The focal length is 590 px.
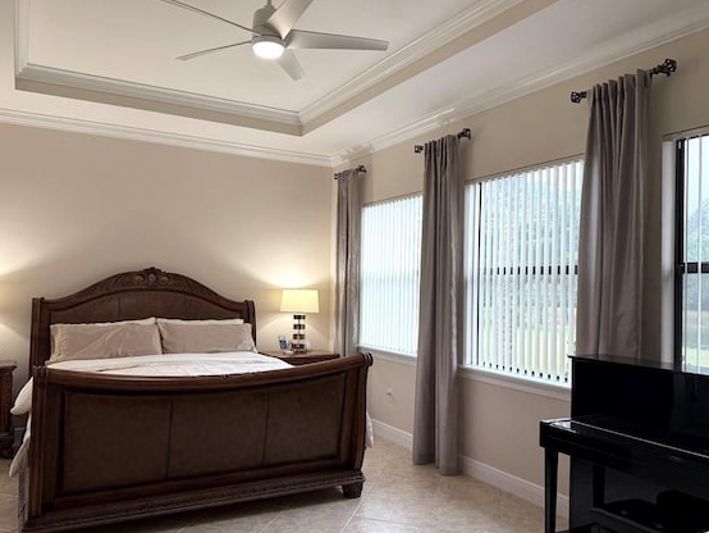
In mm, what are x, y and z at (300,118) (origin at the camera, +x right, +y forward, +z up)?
(-503, 5440, 1363)

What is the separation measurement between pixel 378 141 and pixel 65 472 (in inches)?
149

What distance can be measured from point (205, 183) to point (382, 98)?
2.17 meters

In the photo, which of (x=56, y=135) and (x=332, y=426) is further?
(x=56, y=135)

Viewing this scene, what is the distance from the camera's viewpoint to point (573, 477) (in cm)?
307

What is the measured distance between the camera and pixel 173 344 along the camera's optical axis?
5024mm

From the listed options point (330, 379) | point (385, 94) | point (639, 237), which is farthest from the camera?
point (385, 94)

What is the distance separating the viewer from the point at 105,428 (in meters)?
3.01

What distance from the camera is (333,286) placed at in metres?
6.32

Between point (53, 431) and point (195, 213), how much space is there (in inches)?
122

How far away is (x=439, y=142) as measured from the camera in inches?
180

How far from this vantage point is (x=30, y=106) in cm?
474

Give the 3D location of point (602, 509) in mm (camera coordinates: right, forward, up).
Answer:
(1137, 2727, -1115)

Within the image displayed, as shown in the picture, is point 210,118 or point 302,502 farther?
point 210,118

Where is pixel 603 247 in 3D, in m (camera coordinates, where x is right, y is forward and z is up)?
(1.36, 3.25, 0.10)

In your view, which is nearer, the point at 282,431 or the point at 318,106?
the point at 282,431

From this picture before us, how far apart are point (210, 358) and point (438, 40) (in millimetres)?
2862

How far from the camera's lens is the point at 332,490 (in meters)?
3.90

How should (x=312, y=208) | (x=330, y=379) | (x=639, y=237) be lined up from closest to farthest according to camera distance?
(x=639, y=237)
(x=330, y=379)
(x=312, y=208)

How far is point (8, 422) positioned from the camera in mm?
4483

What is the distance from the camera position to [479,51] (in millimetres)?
3524

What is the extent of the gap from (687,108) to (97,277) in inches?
182

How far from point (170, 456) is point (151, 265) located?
8.66ft
